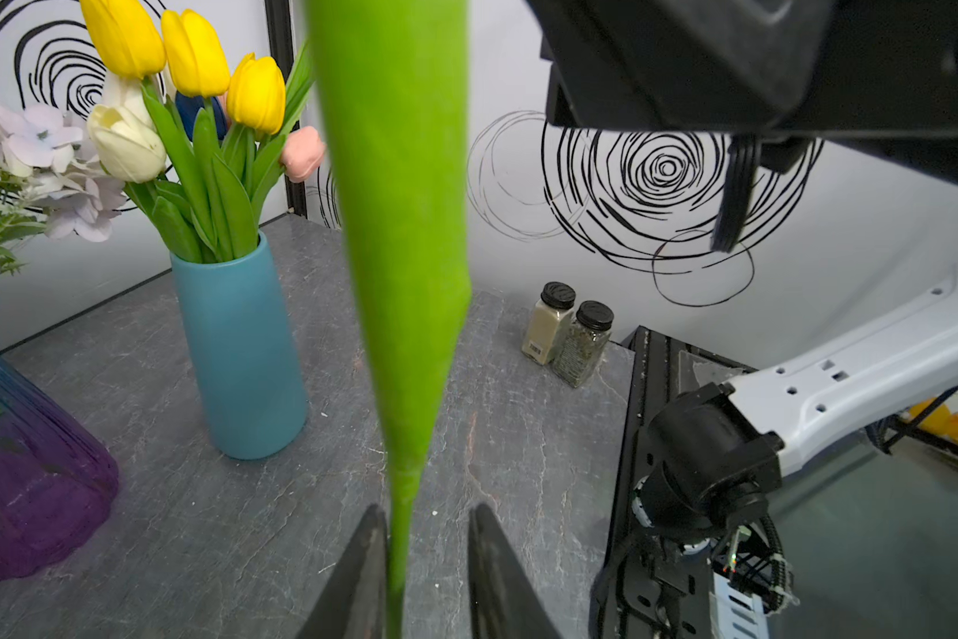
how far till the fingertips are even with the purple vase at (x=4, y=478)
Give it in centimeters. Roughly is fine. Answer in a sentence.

The approach-axis offset between the TCP and the purple vase at (x=4, y=478) is 13 cm.

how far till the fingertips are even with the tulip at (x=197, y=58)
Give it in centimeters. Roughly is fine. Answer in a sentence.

The approach-axis offset between the TCP and the tulip at (x=197, y=58) is 20 cm.

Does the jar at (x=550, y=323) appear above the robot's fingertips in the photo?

Yes.

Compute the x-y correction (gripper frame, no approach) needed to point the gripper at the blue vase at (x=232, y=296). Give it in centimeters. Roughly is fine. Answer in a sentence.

To center the blue vase at (x=232, y=296) on the tool axis, the gripper moves 15 cm to the left and 5 cm down.

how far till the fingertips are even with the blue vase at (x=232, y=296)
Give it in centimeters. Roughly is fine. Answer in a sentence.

The approach-axis offset between the TCP and the blue vase at (x=232, y=296) is 21 cm.

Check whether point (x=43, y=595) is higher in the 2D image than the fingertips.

No.

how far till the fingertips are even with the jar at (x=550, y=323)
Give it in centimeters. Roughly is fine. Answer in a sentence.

The approach-axis offset between the TCP and the jar at (x=550, y=323) is 38 cm.

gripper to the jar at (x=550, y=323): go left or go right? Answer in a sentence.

From the hand's current position, the jar at (x=550, y=323) is to the right.

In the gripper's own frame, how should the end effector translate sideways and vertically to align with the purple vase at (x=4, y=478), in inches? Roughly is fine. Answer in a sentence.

The in-plane displacement from the gripper axis to the purple vase at (x=4, y=478) amounts to 12 in to the left and 6 in down.

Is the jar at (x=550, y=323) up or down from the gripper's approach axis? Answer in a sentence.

For pointing at the jar at (x=550, y=323), the required vertical shift in the tool frame is down.

